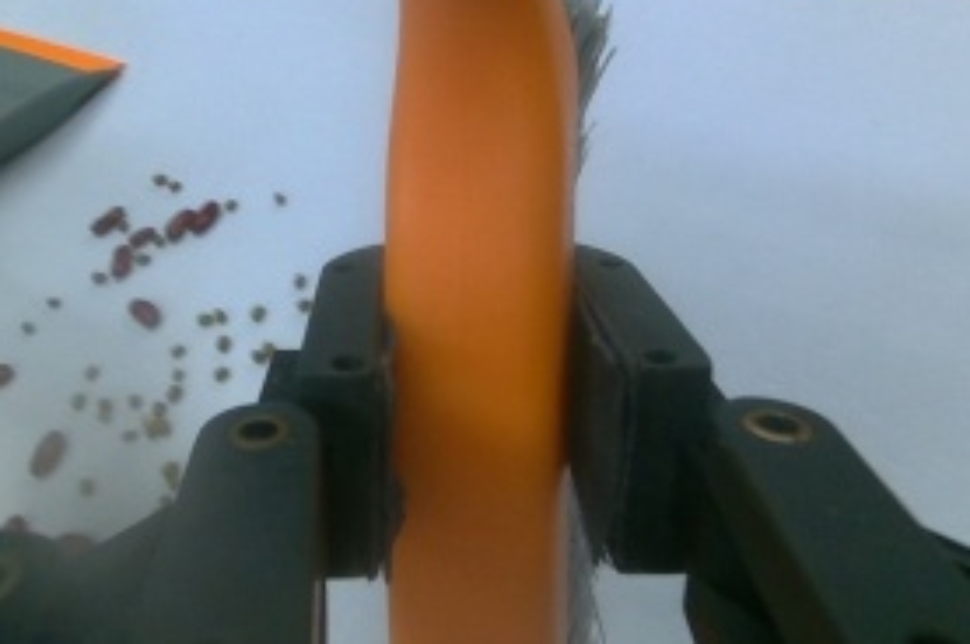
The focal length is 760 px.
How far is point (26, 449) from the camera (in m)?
0.271
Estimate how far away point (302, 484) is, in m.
0.063
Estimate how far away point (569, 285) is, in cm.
9.0
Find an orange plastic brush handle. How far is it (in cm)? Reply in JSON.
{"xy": [481, 159], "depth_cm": 8.3}
